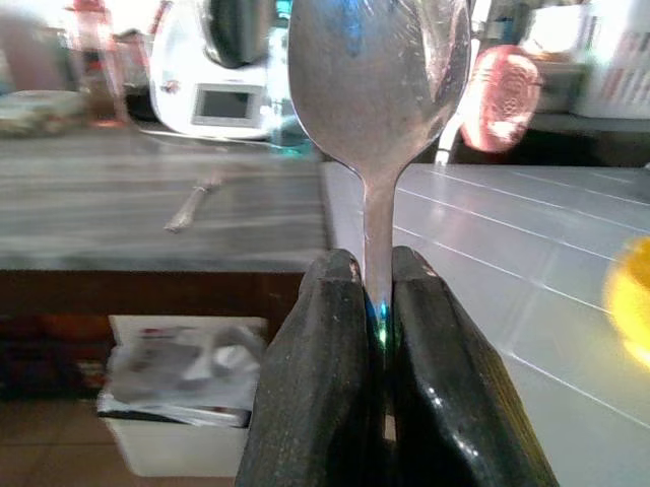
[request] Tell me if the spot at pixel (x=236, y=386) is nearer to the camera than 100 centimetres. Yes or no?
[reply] Yes
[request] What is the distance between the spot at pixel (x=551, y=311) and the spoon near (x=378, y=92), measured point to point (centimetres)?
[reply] It's about 28 centimetres.
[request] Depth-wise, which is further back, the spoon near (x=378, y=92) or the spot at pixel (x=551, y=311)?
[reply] I think the spot at pixel (x=551, y=311).
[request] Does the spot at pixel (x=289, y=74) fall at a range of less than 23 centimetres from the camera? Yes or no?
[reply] Yes
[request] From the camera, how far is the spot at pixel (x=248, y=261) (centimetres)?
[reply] 38 centimetres, roughly.
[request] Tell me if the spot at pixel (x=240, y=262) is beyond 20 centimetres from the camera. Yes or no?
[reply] Yes
